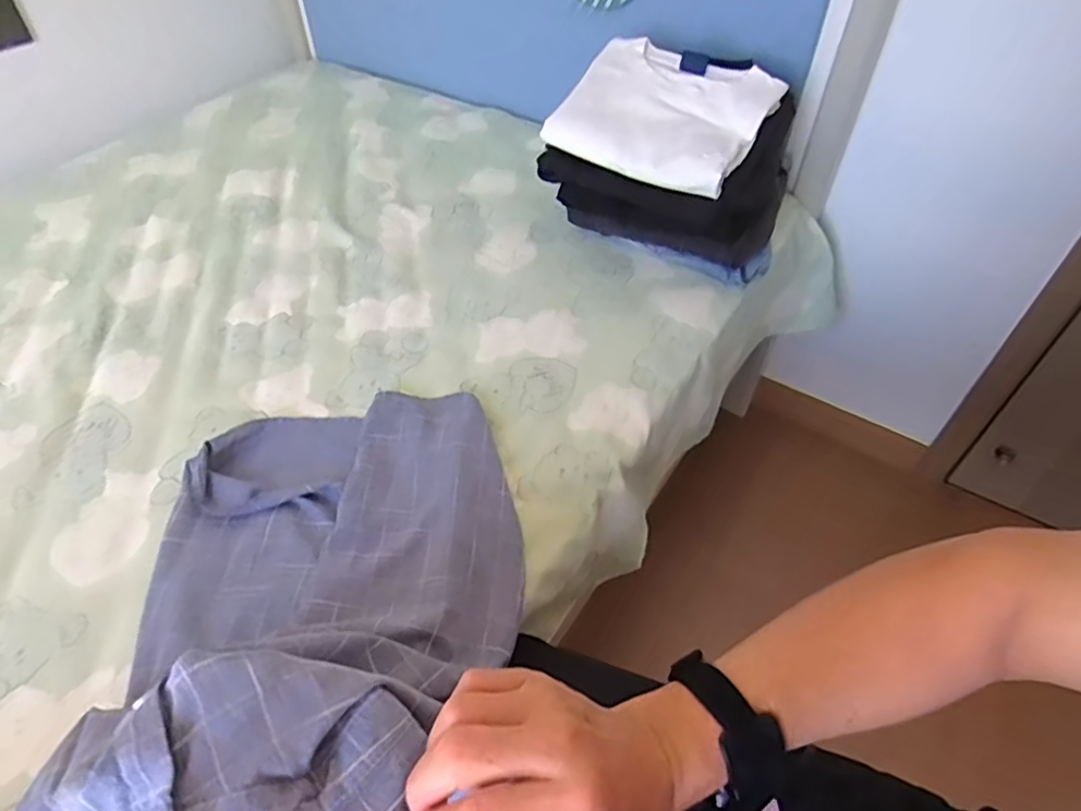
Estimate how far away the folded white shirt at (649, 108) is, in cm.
90.8
